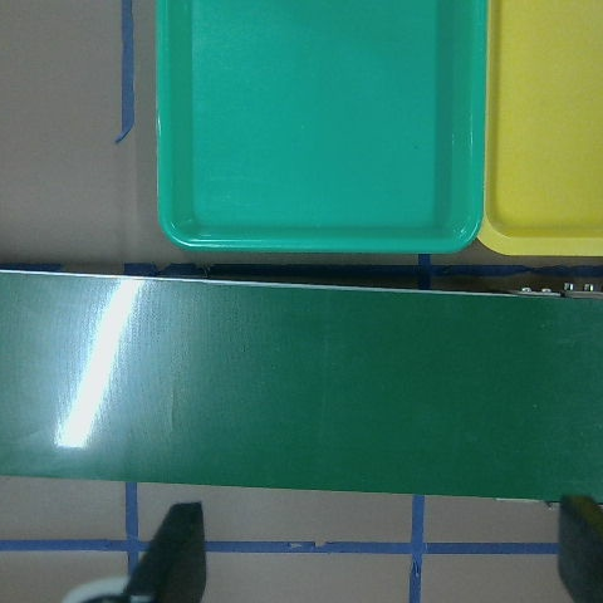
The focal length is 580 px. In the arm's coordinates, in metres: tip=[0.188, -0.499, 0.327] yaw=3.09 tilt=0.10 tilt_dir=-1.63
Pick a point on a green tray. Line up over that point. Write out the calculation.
Green tray: at (322, 122)
Where the gripper would land: (352, 378)
Offset right in the picture ≈ -0.018 m
Offset up in the picture ≈ 0.199 m
Picture right, in the arm's axes = (cos(yaw), sin(yaw)) = (cos(3.09), sin(3.09)) = (-0.999, 0.052)
Picture up, in the arm's axes = (-sin(yaw), cos(yaw)) = (-0.052, -0.999)
Move = offset right × picture right + offset up × picture up = -0.018 × (-0.999, 0.052) + 0.199 × (-0.052, -0.999) = (0.008, -0.200) m
Goal = tip + move = (0.188, -0.499) + (0.008, -0.200) = (0.196, -0.699) m
Distance to move = √(0.008² + (-0.200)²) = 0.200 m
Lined up before moving (within 0.02 m)? 0.200 ≥ 0.02, so no
